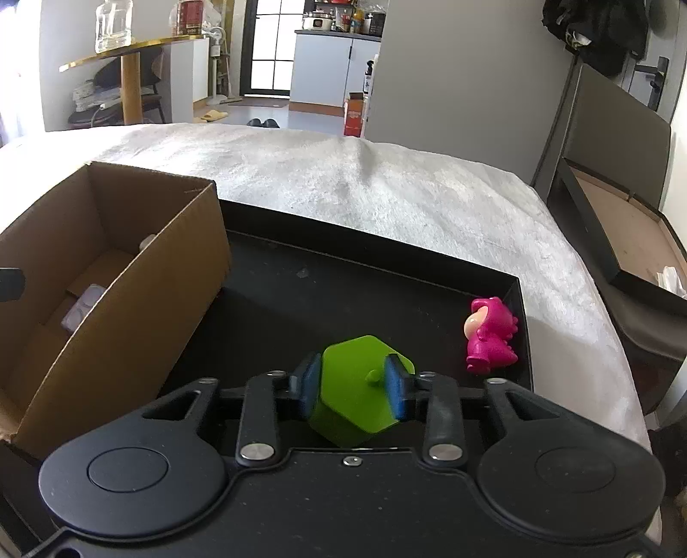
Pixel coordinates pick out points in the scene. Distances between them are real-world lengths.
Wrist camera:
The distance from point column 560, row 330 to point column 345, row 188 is 31.2 centimetres.
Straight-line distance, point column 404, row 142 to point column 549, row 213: 106.4 centimetres.
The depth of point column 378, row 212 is 37.4 centimetres.
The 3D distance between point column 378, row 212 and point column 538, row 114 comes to 131.2 centimetres.
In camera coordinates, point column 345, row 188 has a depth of 41.3 centimetres.
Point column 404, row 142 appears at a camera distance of 136.2 centimetres.
